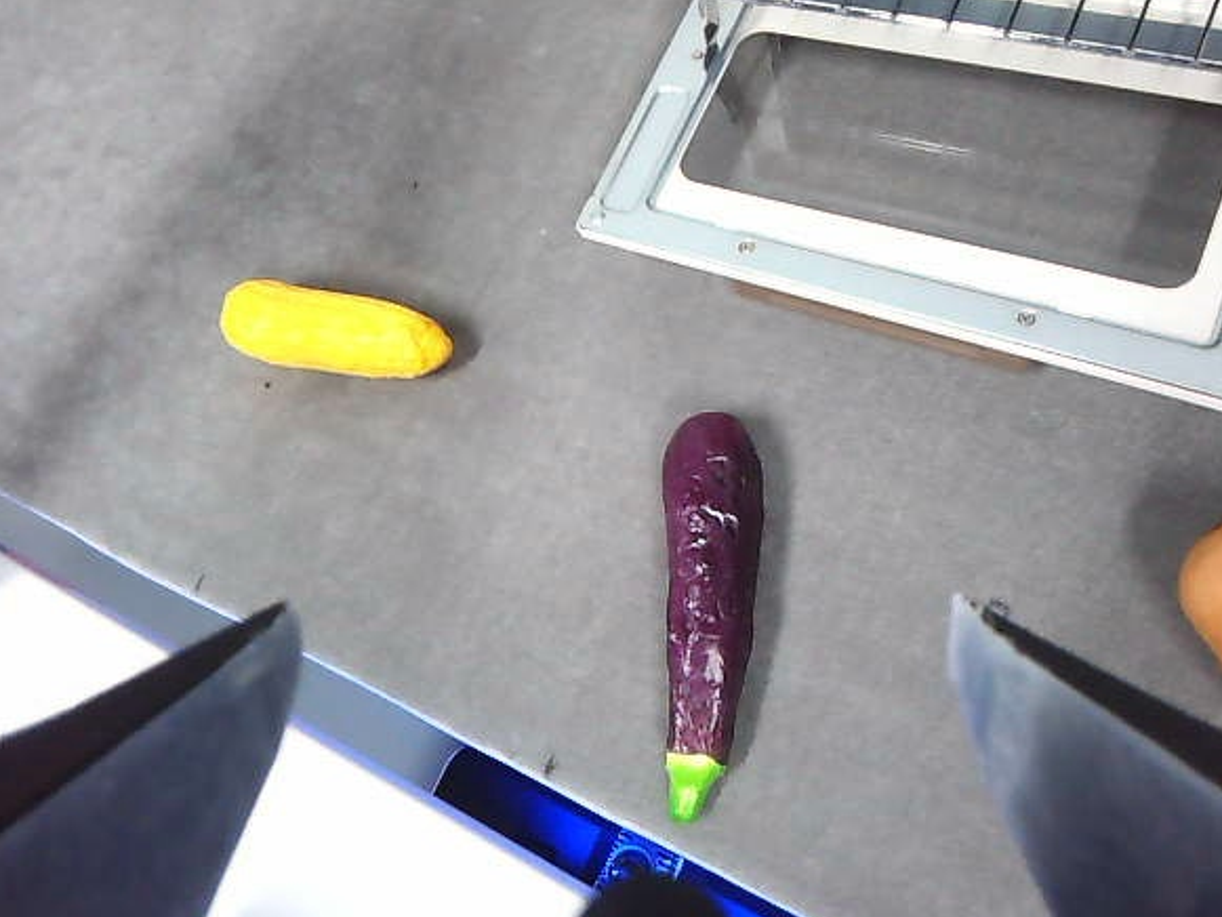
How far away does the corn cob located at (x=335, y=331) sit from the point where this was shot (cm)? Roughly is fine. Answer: 48 centimeters
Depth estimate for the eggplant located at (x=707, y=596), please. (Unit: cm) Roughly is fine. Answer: 39 centimeters
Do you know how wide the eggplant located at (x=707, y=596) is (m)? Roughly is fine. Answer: 0.04 meters
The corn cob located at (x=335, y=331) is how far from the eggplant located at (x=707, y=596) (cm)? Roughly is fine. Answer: 24 centimeters
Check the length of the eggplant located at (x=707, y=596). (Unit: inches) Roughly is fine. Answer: 6 inches
